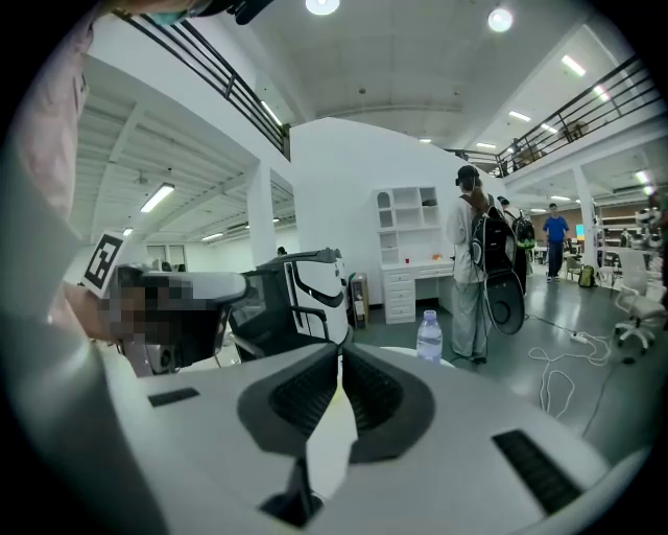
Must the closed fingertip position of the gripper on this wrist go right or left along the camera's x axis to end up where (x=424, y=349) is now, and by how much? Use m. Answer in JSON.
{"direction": "right", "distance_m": 0.224}

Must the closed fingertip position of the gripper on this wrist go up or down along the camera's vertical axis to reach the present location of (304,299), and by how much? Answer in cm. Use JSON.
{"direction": "down", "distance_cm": 21.0}

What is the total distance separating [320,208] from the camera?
2.471 m

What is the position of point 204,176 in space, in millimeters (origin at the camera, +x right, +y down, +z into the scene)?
(-2164, -1433, 1819)

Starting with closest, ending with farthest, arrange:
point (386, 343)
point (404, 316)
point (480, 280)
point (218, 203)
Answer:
1. point (480, 280)
2. point (386, 343)
3. point (404, 316)
4. point (218, 203)

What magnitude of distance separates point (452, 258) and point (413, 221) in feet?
2.800

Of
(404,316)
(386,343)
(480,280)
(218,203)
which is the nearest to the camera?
(480,280)

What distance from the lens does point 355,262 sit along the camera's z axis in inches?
96.30

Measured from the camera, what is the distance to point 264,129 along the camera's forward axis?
75.45 inches

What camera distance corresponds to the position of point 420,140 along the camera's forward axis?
2.069 metres

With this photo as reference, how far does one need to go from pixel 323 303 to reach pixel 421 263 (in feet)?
4.824

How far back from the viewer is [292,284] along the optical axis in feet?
4.060

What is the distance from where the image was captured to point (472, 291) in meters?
1.020

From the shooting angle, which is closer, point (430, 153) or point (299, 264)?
point (299, 264)

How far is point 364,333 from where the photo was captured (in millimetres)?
1805

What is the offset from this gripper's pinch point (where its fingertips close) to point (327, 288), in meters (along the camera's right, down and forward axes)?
(-0.103, 0.130, 1.163)

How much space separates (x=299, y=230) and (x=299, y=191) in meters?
0.683

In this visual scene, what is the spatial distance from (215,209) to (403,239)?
4210 millimetres

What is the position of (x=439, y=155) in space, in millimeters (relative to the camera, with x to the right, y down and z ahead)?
(1649, -1853, 2036)

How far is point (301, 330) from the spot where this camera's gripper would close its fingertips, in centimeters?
128.2

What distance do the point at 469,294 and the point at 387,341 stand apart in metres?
0.958

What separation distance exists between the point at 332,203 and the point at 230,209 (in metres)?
2.892

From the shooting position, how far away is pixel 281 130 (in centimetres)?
245.4

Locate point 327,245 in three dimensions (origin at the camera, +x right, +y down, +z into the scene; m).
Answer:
(-0.216, -0.346, 2.504)

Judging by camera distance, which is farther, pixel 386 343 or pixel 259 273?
pixel 386 343

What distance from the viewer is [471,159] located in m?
3.221

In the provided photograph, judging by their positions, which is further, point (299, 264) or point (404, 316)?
point (404, 316)
